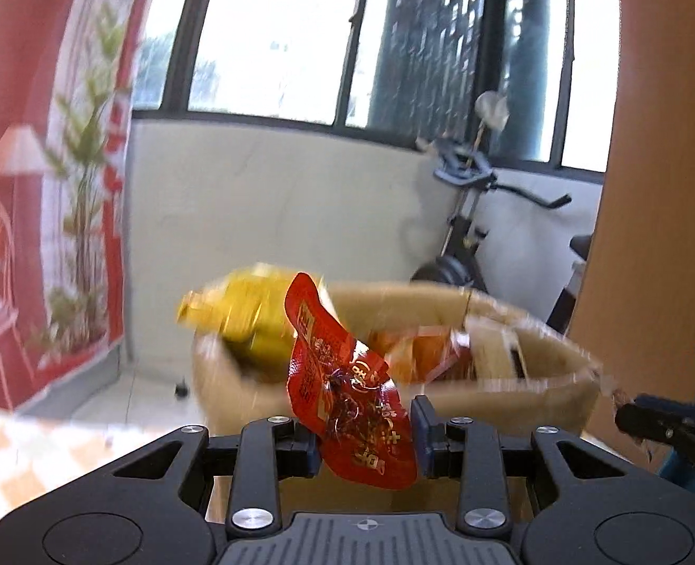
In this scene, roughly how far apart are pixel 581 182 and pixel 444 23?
1147 millimetres

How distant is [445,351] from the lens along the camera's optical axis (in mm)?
334

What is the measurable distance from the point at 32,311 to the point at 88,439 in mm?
654

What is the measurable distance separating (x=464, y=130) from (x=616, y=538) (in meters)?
2.070

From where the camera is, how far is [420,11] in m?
1.606

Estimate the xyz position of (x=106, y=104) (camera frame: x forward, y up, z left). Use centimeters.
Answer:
(92.7, 54.1, 72.2)

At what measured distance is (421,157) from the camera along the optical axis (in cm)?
168.3

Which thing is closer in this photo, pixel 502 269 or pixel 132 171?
pixel 132 171

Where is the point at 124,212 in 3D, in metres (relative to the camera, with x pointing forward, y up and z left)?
(1.300, 0.273, 0.841)

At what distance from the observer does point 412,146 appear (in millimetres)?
1743

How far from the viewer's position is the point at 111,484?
0.061 metres

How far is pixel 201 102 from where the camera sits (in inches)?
55.94

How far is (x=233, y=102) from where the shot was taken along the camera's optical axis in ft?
4.813

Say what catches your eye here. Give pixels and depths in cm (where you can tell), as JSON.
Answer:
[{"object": "red snack packet", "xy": [346, 390]}, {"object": "yellow bag", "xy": [238, 305], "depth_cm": 26.9}, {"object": "brown panel", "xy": [666, 217], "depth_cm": 45.8}, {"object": "cardboard box", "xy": [508, 400], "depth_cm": 20.6}]

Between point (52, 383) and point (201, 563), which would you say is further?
point (52, 383)

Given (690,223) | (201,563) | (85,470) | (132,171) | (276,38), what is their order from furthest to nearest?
(276,38) > (132,171) > (690,223) > (85,470) > (201,563)

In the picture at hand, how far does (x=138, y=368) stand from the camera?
4.606ft

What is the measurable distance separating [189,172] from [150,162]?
0.522ft
